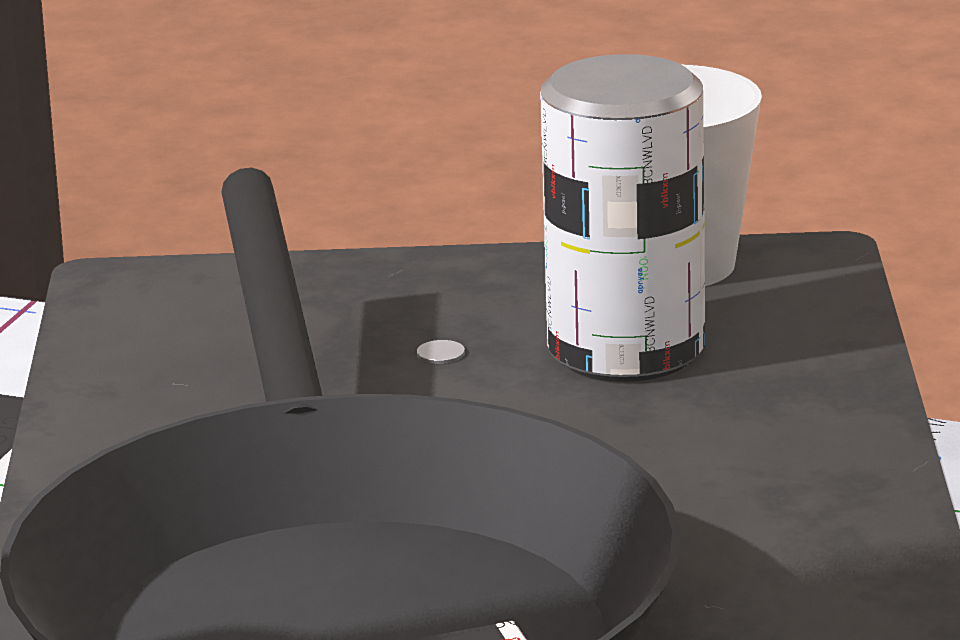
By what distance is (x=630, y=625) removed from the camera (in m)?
1.237

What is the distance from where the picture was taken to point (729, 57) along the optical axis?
4.170 metres

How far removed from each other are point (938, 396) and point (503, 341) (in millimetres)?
1842

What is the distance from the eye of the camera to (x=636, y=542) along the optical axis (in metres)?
1.321

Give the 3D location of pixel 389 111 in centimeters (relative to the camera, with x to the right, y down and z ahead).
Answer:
(-10.0, -23.0, 404.9)

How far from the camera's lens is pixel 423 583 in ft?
4.431

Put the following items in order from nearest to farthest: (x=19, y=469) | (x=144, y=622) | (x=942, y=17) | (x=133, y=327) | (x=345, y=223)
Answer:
(x=144, y=622)
(x=19, y=469)
(x=133, y=327)
(x=345, y=223)
(x=942, y=17)

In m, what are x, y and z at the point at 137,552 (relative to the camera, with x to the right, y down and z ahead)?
(-0.127, 0.086, 1.362)

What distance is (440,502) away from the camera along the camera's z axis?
54.82 inches

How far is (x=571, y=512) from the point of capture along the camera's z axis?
1361 millimetres

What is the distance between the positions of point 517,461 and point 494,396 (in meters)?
0.124

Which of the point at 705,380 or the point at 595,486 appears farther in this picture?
the point at 705,380

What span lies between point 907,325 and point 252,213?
80.47 inches

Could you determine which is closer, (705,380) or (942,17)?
(705,380)

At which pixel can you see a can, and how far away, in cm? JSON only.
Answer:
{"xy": [624, 216], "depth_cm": 147.7}

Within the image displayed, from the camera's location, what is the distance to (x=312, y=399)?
4.599 ft

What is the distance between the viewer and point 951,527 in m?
1.386

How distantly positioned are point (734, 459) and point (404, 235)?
2.297 m
